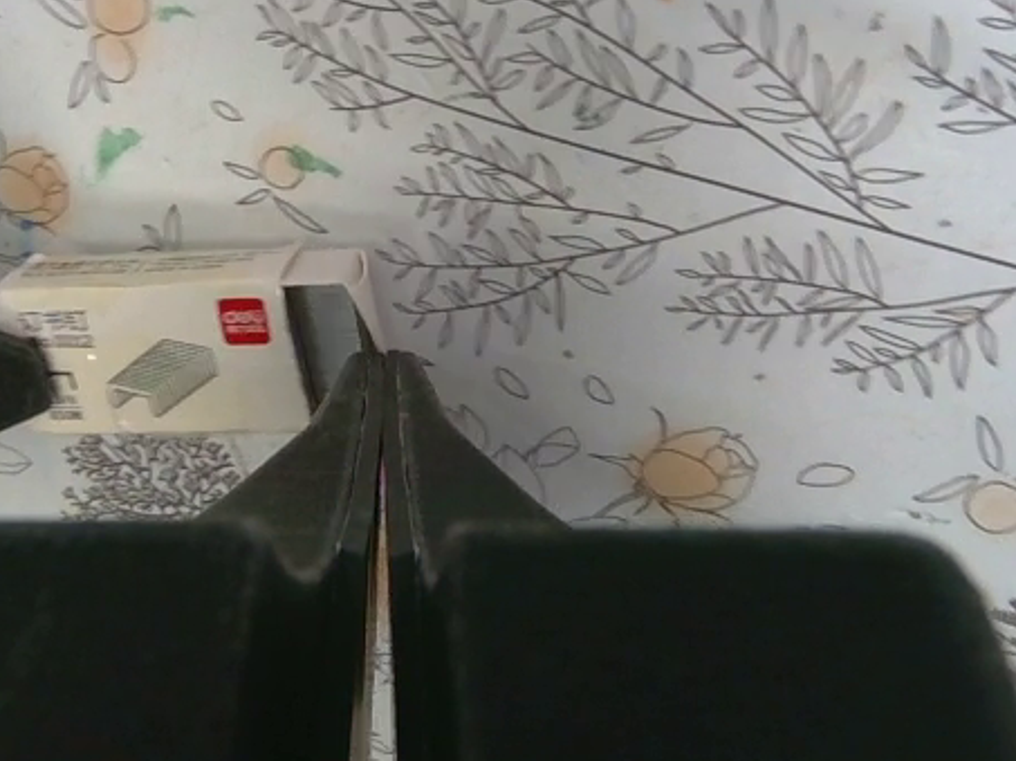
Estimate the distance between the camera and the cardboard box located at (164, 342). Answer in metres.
Roughly 0.152 m.

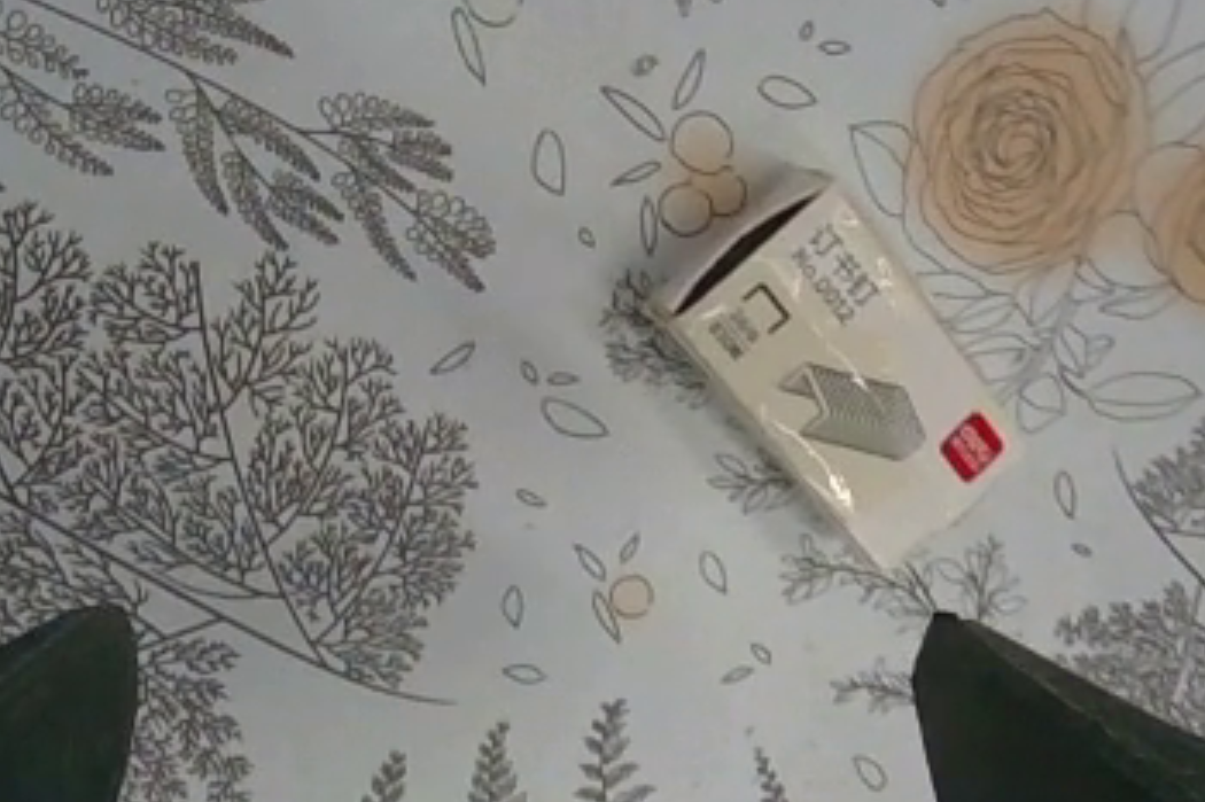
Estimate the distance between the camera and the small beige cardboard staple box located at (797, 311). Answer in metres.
Roughly 0.189 m.

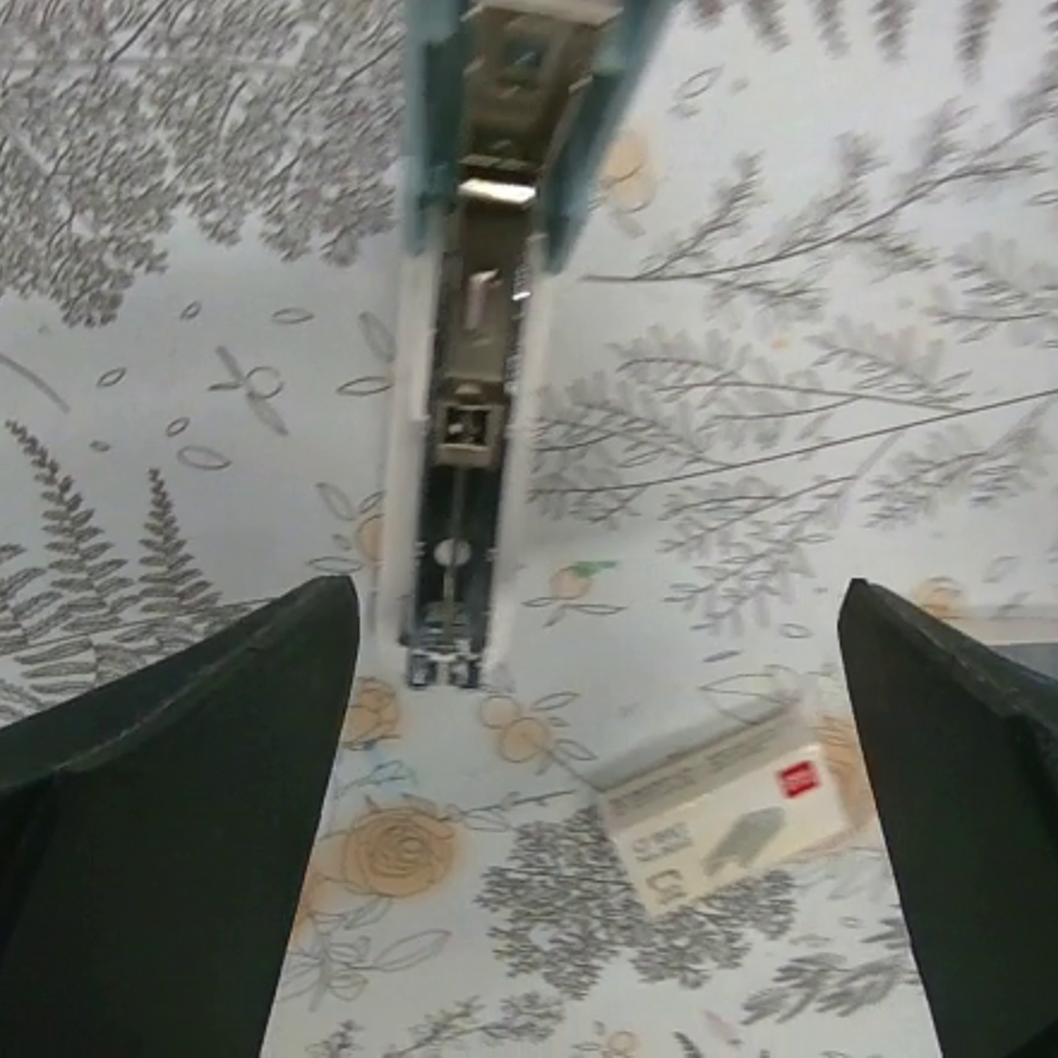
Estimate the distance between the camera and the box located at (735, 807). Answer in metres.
Roughly 0.221 m.

